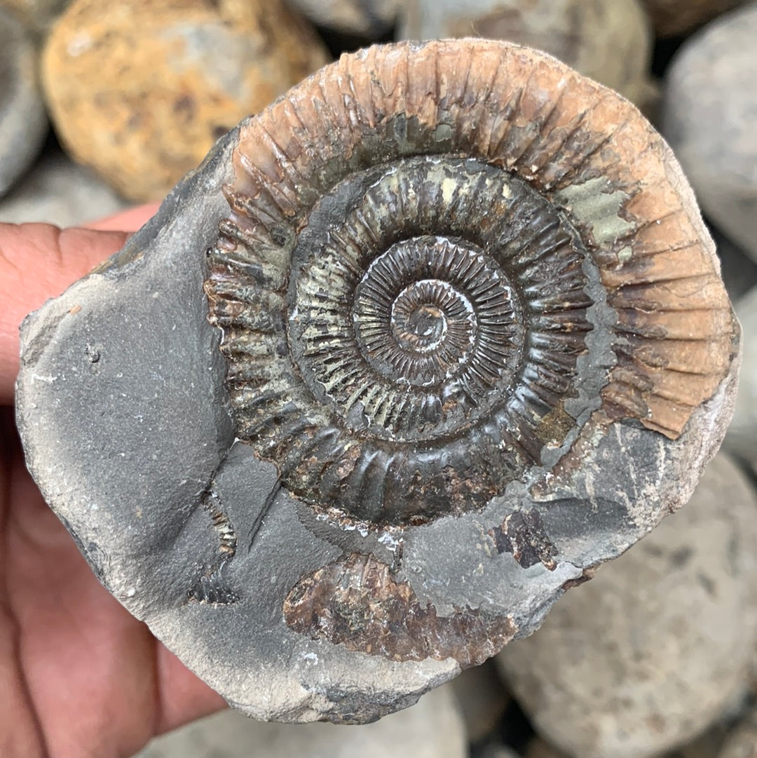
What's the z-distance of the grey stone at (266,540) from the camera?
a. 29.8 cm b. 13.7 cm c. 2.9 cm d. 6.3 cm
b
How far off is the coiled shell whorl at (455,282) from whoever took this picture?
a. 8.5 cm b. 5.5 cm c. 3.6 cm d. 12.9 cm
d
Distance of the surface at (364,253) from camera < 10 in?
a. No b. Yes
b
